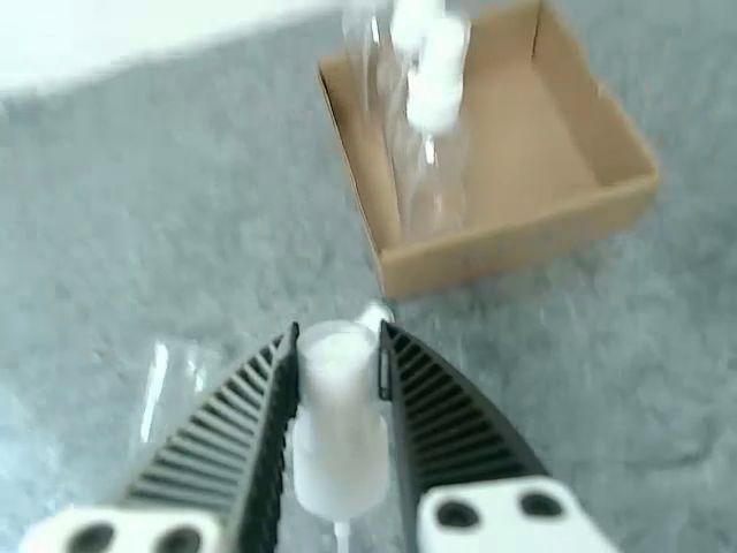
Order the spot at pixel (688,392) and the spot at pixel (662,214) by distance to the camera: which is closest?
A. the spot at pixel (662,214)
B. the spot at pixel (688,392)
=> B.
Order the spot at pixel (256,19) and the spot at pixel (350,89) by distance to the camera: which is closest?
A. the spot at pixel (256,19)
B. the spot at pixel (350,89)
=> B.
Order the spot at pixel (639,527) and the spot at pixel (137,214) by distance to the camera: which is closest?
A. the spot at pixel (639,527)
B. the spot at pixel (137,214)
=> A.
Determine the distance from the spot at pixel (624,195) to the spot at pixel (639,527).
A. 69.1 cm
B. 141.2 cm
C. 33.9 cm
D. 16.6 cm
=> D.
